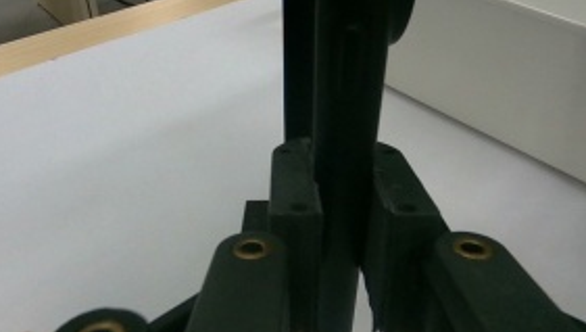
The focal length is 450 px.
What's the camera depth reading for point (407, 99)?
(A) 75 mm (B) 346 mm (C) 161 mm
Answer:
B
I'd like the distance from the camera to the thin case near (345, 53).
(A) 72 mm (B) 38 mm
Answer:
A
Depth estimate for point (21, 278), please.
(A) 403 mm (B) 215 mm (C) 115 mm
Answer:
B
Report the depth value at point (553, 136).
(A) 561 mm (B) 134 mm (C) 274 mm (D) 65 mm
Answer:
C
distance camera point (109, 17)
(A) 462 mm (B) 779 mm (C) 275 mm
Answer:
A
Seen from the camera, which is farther off, point (351, 26) or point (255, 184)?
(A) point (255, 184) (B) point (351, 26)
Answer:
A
Depth of point (522, 28) from the viewer?
(A) 253 mm (B) 406 mm
Answer:
A
Length of the straight line joining the thin case near (345, 53) and point (21, 278)?
(A) 210 mm (B) 124 mm (C) 604 mm (D) 356 mm
Answer:
A
